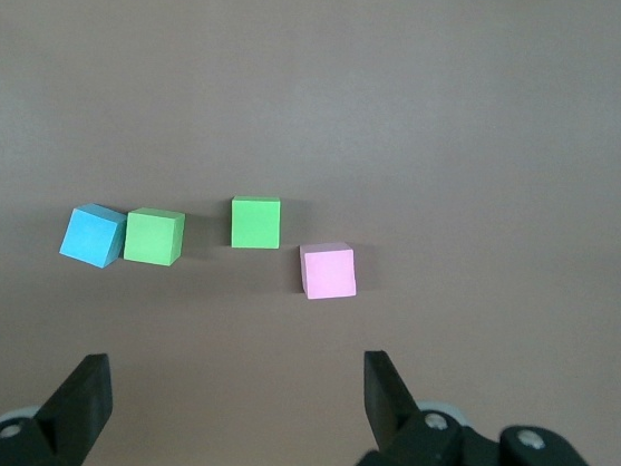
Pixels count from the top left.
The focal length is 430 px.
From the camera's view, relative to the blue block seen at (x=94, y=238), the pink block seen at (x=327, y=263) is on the right.
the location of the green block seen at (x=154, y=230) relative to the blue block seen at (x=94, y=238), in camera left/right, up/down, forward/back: 3.0 inches right, 0.4 inches up and 0.1 inches back
